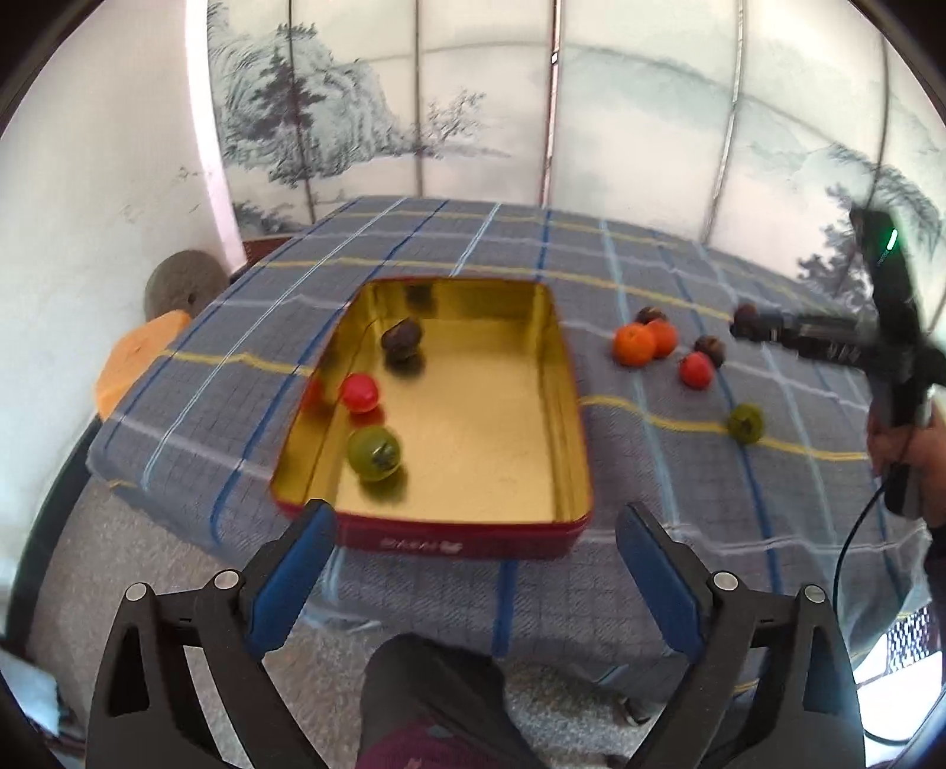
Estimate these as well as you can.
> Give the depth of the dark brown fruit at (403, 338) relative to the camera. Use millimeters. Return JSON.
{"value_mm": 301}
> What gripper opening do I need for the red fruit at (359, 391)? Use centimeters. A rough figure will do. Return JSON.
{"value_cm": 3}
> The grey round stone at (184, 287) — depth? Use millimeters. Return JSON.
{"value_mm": 1139}
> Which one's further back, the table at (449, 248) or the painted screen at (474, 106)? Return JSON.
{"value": "painted screen"}
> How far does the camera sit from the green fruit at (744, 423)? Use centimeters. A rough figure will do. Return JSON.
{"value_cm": 24}
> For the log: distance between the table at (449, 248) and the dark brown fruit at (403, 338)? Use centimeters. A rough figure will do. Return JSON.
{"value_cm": 25}
